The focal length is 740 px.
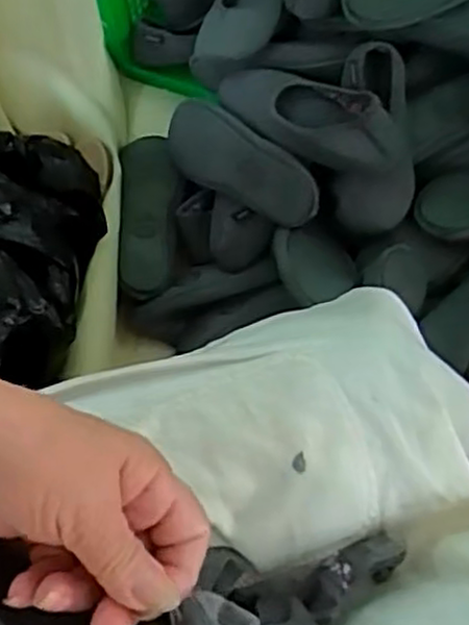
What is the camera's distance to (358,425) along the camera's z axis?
0.400 metres

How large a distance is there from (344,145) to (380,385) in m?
0.478

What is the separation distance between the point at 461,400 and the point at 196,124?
550mm

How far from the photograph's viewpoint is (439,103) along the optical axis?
911 millimetres

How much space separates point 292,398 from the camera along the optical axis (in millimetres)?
400

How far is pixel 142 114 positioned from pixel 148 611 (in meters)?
0.908

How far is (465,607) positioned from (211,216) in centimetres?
57.9

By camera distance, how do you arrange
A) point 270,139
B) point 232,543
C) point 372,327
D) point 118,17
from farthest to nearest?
point 118,17, point 270,139, point 372,327, point 232,543

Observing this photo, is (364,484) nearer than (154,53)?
Yes

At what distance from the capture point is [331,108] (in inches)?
34.46

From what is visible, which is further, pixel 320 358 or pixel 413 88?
pixel 413 88

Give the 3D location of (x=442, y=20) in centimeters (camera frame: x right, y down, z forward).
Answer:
(25.0, -35.2, 88.2)

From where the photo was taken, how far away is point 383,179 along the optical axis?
833mm

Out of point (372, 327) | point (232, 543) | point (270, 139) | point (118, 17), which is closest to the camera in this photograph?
point (232, 543)

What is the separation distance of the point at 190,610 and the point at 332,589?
0.425 feet

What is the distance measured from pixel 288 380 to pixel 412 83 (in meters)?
0.671

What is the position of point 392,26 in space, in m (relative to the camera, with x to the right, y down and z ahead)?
(0.189, -0.343, 0.877)

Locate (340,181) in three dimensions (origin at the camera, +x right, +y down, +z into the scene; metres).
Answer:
(0.124, -0.155, 0.870)

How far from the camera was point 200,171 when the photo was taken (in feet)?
2.958

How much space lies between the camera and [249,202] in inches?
33.90

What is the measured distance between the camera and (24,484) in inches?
10.83

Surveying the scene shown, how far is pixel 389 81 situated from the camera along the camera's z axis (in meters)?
0.842

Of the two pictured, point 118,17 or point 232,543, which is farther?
point 118,17
